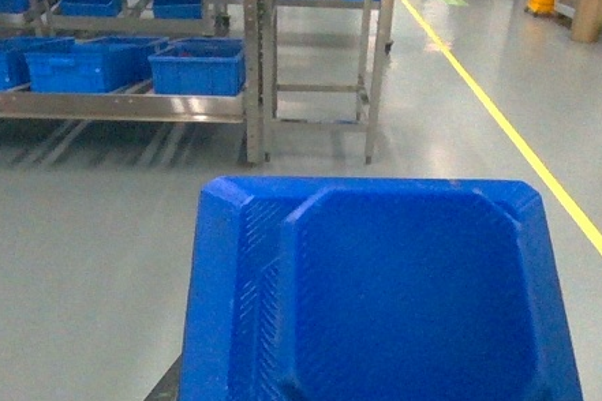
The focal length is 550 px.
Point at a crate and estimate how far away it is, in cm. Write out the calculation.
Position in the image: (178, 71)
Opposite edges: (153, 67), (243, 67)
Size in the image = 243 - 153 = 90 px
Real size ≈ 35.8 cm
Depth = focal length × real size / size in the image = 550 × 35.8 / 90 = 218.8 cm
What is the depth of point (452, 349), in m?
0.06
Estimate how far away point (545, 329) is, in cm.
6.3
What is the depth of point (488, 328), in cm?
6.3
